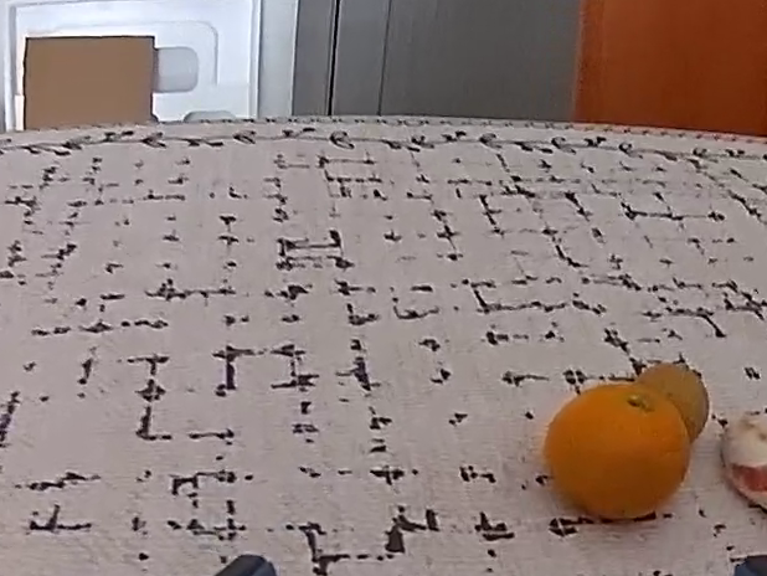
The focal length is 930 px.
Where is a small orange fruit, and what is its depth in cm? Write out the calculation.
Pixel: (618, 445)
Edge pixels: (568, 499), (668, 399)
Apparent span = √((668 - 568)² + (499 - 399)²) = 141 px
Real span ≈ 3.8 cm
Depth = focal length × real span / apparent span = 930 × 3.8 / 141 = 25.1 cm
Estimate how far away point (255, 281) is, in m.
0.331
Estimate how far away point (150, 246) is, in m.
0.340
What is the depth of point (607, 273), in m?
0.365
